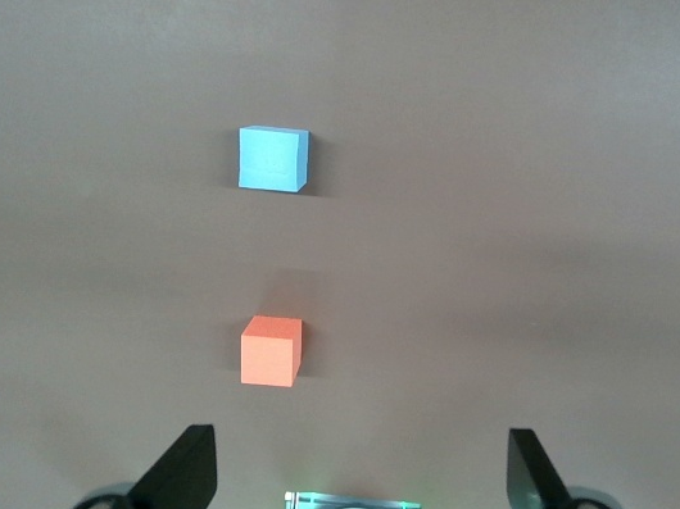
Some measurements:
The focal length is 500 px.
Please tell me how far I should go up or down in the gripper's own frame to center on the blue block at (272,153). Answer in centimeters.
Up: 12.6 centimeters.
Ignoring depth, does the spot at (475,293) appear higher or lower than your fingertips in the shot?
Higher.
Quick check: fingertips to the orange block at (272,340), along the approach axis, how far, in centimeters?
40.0 centimeters.
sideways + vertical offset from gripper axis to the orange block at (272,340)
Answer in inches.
Left: 5.2 inches, down: 3.2 inches.
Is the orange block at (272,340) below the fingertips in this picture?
No.
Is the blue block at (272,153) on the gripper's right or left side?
Left.
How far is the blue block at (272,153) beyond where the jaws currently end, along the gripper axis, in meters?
0.359 meters.
